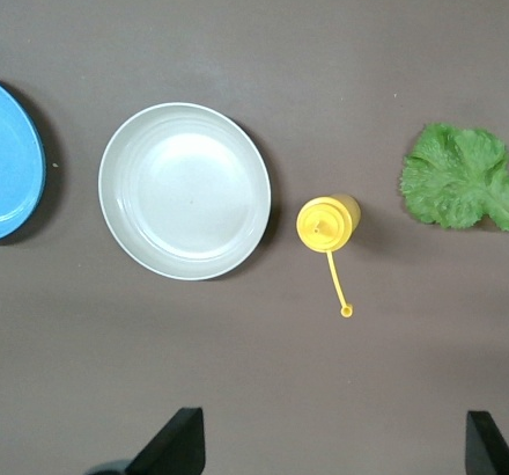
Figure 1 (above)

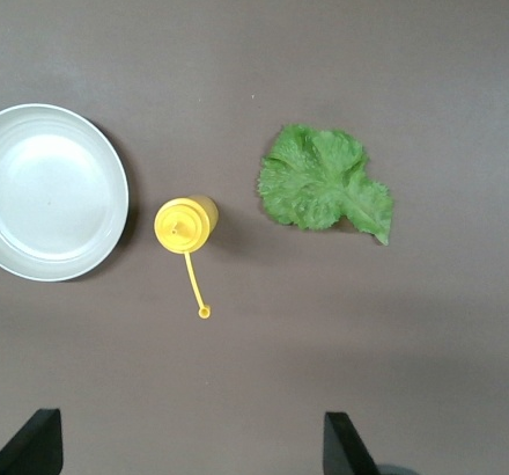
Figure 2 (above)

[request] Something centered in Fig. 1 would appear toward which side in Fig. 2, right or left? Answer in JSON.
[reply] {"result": "left"}
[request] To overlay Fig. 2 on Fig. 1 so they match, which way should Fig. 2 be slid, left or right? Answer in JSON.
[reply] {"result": "right"}
